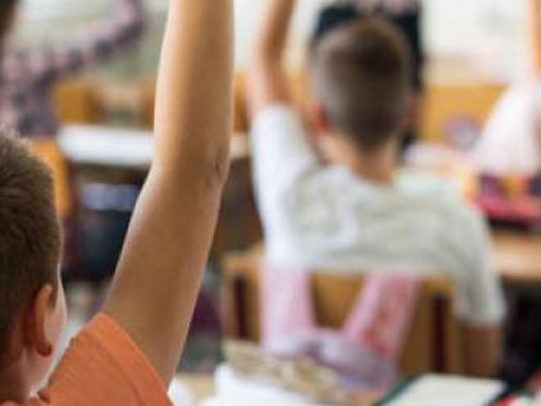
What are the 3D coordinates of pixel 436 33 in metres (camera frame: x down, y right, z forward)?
(-0.83, 0.82, 7.24)

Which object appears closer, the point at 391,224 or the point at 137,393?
the point at 137,393

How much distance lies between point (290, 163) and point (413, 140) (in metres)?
2.55

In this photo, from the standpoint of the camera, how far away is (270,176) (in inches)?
111

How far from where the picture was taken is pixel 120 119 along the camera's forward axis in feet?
22.0

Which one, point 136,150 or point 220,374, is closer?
point 220,374

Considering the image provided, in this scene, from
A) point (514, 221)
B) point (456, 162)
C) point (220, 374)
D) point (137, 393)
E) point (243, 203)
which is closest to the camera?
point (137, 393)

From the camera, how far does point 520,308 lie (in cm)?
392

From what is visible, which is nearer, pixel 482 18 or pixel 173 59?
pixel 173 59

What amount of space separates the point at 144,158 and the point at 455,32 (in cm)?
290

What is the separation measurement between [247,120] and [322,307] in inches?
122

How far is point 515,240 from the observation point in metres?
3.58

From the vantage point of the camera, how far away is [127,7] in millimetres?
4425

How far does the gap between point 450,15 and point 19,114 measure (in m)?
3.14

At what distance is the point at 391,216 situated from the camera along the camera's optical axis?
2.79 metres

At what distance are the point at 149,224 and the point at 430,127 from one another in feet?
14.6

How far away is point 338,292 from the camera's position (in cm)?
268

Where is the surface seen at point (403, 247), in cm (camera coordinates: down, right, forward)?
(8, 25, 277)

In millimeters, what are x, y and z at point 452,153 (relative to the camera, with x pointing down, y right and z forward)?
(-161, 595, 4823)

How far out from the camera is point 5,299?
1.34 meters

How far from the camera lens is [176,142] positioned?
1.43 metres

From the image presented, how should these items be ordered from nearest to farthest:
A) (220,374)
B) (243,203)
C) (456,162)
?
(220,374), (456,162), (243,203)

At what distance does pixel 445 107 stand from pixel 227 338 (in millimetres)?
2993
